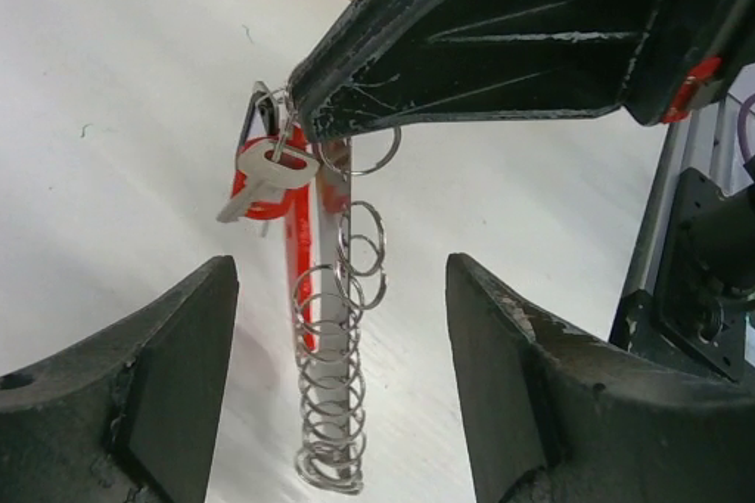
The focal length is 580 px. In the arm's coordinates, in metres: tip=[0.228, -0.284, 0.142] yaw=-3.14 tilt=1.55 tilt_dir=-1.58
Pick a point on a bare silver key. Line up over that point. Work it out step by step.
Bare silver key: pixel (269, 177)
Going straight down, the gripper lands at: (230, 415)
Offset right in the image: about -0.019 m (measured in the arm's xy plane; from this camera angle, the point appears right of the landing spot)
Offset up in the image: about 0.028 m
Image right, in the arm's axes = (cos(yaw), sin(yaw)) = (cos(-3.14), sin(-3.14)) = (-1.000, -0.002)
Image up, in the arm's axes = (-sin(yaw), cos(yaw)) = (0.002, -1.000)
Move = offset right * image right + offset up * image up = -0.019 * (-1.000, -0.002) + 0.028 * (0.002, -1.000) = (0.019, -0.028) m
Target = tip + move = (0.228, -0.284) + (0.019, -0.028) = (0.247, -0.312) m
Distance to move = sqrt(0.019^2 + (-0.028)^2) = 0.034 m
Lined up to begin with (within 0.02 m)? 0.034 >= 0.02, so no
